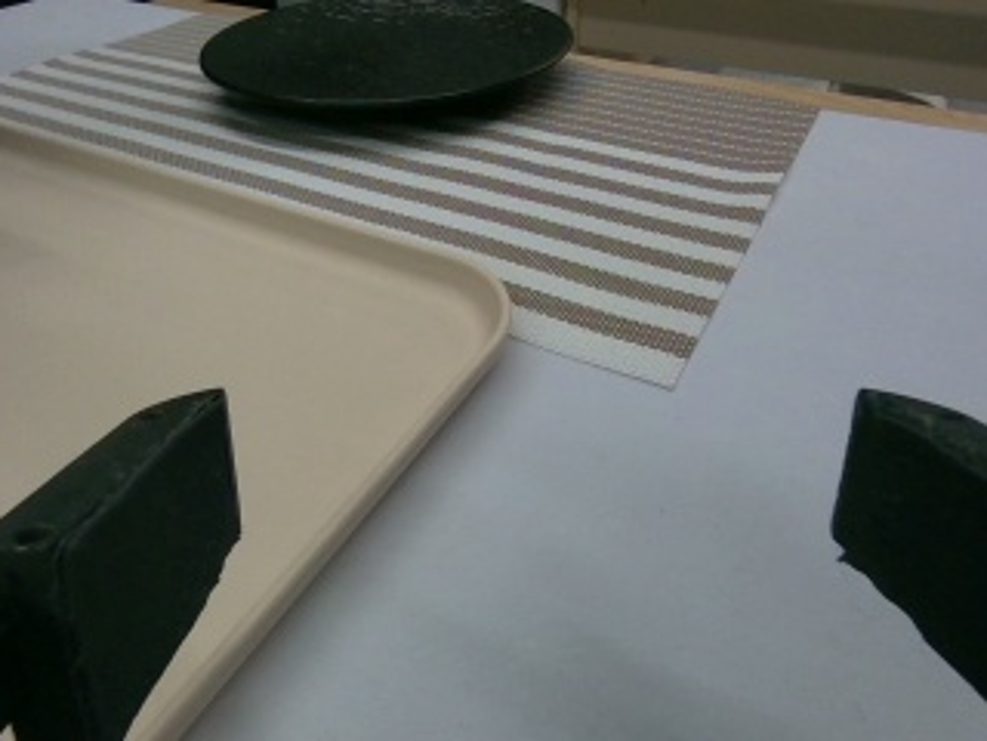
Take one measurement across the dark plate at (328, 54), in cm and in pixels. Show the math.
Physical size ≈ 19.6 cm
Edges: (202, 55), (562, 55)
Apparent size = 562 − 202 = 360 px
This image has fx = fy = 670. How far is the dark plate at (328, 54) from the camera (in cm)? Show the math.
Distance = focal length × physical size ÷ apparent size = 670 × 19.6 ÷ 360 = 36.5 cm
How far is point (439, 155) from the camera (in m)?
0.310
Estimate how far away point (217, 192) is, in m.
0.266
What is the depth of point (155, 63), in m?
0.429
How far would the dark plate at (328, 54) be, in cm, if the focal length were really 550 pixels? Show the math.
Distance = focal length × physical size ÷ apparent size = 550 × 19.6 ÷ 360 = 29.9 cm
